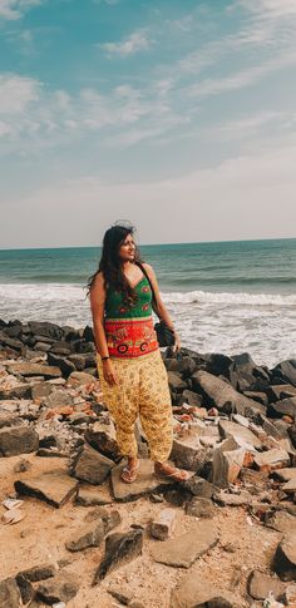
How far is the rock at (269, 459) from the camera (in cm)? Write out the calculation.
Opposite edges: (253, 462), (289, 455)
Real span ≈ 34.9 cm
Span in pixels = sqrt((289 - 253)^2 + (462 - 455)^2) = 37 px
Focal length ≈ 500 px
Distance from the camera = focal length * real span / span in pixels = 500 * 34.9 / 37 = 471.6 cm
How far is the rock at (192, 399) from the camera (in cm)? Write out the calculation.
Opposite edges: (181, 394), (202, 402)
Real span ≈ 31.8 cm
Span in pixels = sqrt((202 - 181)^2 + (402 - 394)^2) = 22 px
Distance from the camera = focal length * real span / span in pixels = 500 * 31.8 / 22 = 722.7 cm
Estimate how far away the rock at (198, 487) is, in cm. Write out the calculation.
Opposite edges: (187, 480), (212, 496)
Real span ≈ 23.8 cm
Span in pixels = sqrt((212 - 187)^2 + (496 - 480)^2) = 30 px
Distance from the camera = focal length * real span / span in pixels = 500 * 23.8 / 30 = 396.7 cm
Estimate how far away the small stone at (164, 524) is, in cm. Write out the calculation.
Opposite edges: (163, 509), (163, 540)
Real span ≈ 21.4 cm
Span in pixels = 540 - 509 = 31 px
Distance from the camera = focal length * real span / span in pixels = 500 * 21.4 / 31 = 345.2 cm
